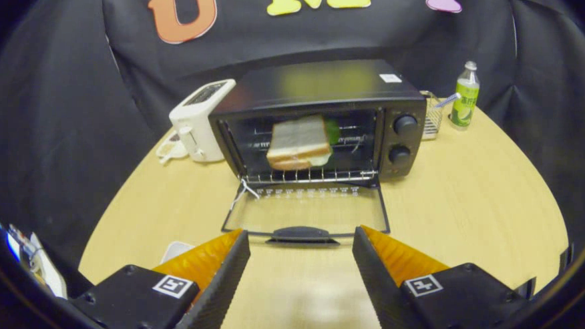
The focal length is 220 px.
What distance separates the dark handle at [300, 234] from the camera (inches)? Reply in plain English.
11.1 inches or so.

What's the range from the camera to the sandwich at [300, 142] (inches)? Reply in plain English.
Roughly 13.0 inches from the viewpoint.

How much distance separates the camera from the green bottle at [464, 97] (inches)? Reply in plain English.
14.5 inches from the camera.

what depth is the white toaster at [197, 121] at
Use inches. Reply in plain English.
Close to 16.5 inches.

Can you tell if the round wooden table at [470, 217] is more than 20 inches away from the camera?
No

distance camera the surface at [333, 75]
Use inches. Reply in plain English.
The surface at [333, 75] sits about 13.4 inches away.

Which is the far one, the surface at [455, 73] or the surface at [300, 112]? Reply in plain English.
The surface at [455, 73] lies farther out.

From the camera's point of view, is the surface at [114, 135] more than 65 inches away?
No

